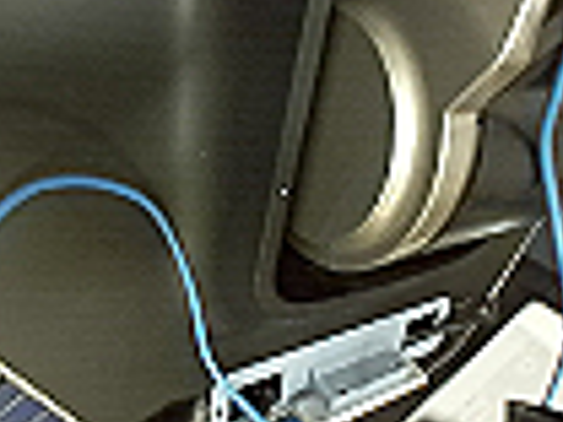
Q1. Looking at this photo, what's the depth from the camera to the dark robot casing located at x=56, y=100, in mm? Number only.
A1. 176

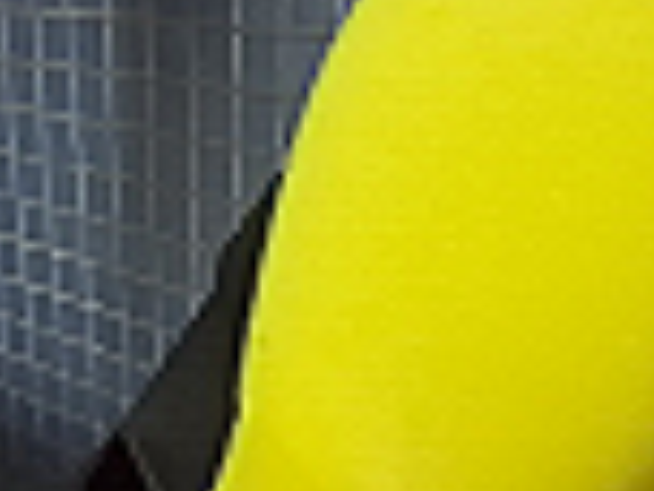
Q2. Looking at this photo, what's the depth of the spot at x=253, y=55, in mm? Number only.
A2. 644

